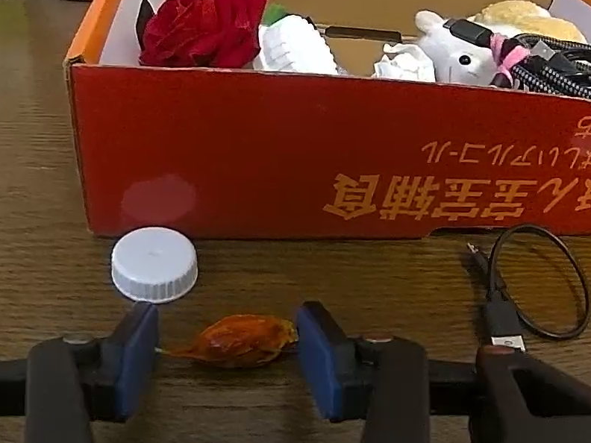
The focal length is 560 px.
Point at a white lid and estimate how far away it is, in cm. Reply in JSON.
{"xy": [153, 262], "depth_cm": 18.3}
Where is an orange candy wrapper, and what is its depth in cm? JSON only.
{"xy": [240, 339], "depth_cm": 15.6}
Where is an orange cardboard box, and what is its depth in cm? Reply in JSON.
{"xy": [195, 151], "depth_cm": 18.0}
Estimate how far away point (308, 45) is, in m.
0.222
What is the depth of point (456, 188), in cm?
19.4
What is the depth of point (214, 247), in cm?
20.5
